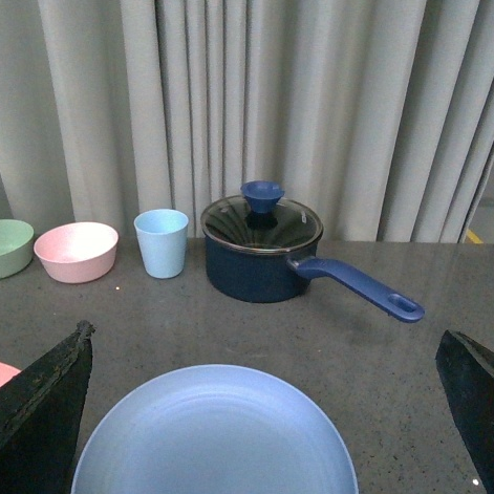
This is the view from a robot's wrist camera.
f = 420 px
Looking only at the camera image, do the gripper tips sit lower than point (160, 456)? no
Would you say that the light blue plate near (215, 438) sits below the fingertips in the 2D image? yes
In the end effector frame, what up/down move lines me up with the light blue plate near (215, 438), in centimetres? 27.7 centimeters down
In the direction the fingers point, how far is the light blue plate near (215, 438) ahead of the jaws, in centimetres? 17.0 centimeters
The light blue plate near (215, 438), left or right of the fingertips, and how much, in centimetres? 1.9 centimeters left
